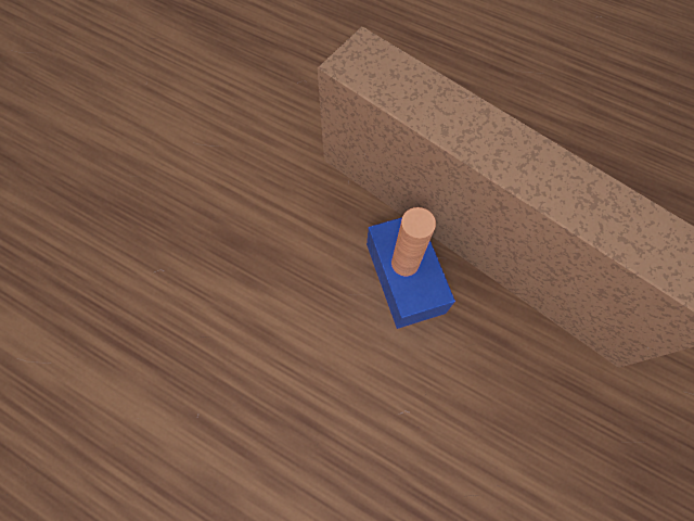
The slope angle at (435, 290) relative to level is 0°.
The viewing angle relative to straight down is 21°.
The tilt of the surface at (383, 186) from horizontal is 90°.
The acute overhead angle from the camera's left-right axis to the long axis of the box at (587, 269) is 39°.
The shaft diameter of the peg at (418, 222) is 0.017 m.
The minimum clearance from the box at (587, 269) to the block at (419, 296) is 0.005 m.
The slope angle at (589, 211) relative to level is 0°.
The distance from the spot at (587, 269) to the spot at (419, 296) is 0.093 m.
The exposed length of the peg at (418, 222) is 0.058 m.
